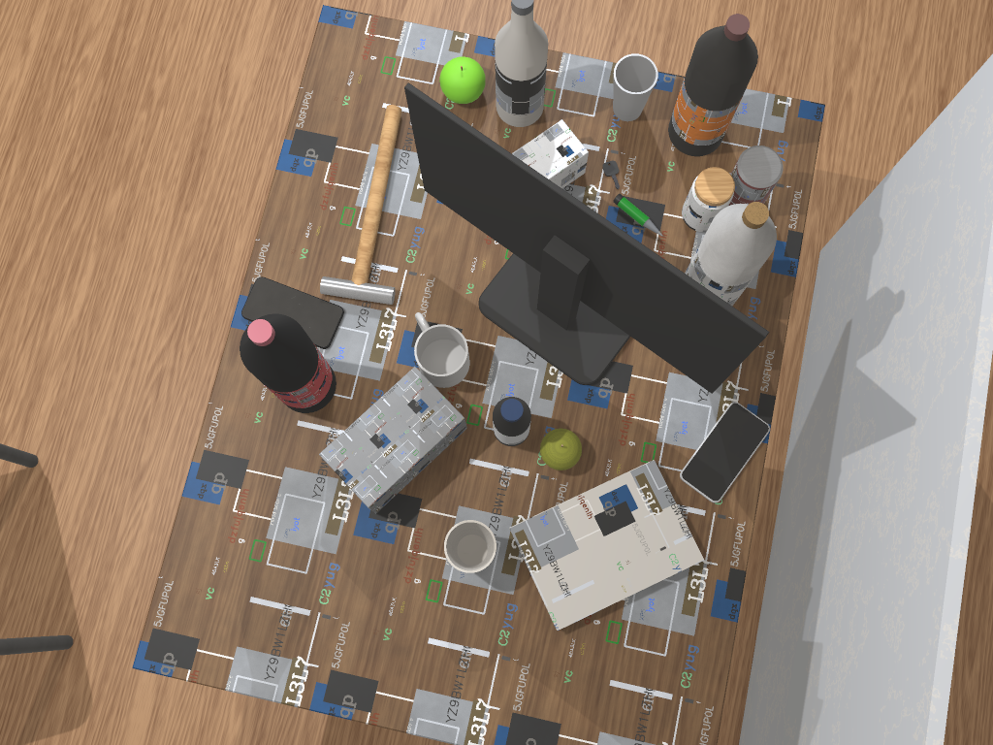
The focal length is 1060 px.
(1) Which of these is closer to the viewer: pixel (938, 711) or the phone @ (297, 307)?
Solution: Pixel (938, 711).
(2) The hammer @ (370, 224) or the monitor @ (572, 265): which one is farther away from the camera?
Solution: The hammer.
(3) What's the depth to the jar @ (707, 198)? No need to be exact.
Solution: 1.5 m.
